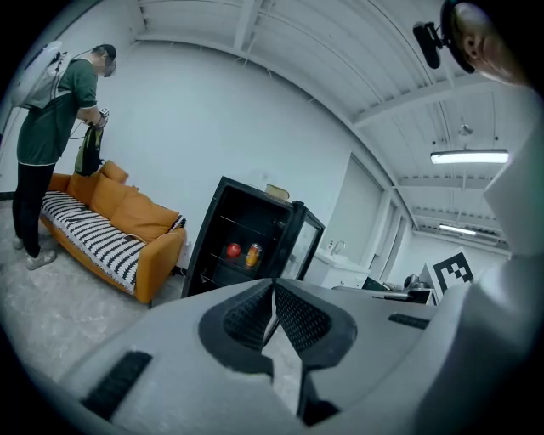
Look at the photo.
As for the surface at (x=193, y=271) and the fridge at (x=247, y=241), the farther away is the fridge at (x=247, y=241).
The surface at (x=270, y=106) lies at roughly 122 cm from the camera.
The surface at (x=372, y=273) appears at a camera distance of 287 cm.
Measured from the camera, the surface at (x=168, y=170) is 97 cm away.
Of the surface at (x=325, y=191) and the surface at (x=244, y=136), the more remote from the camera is the surface at (x=325, y=191).
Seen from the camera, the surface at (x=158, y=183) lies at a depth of 95 cm.
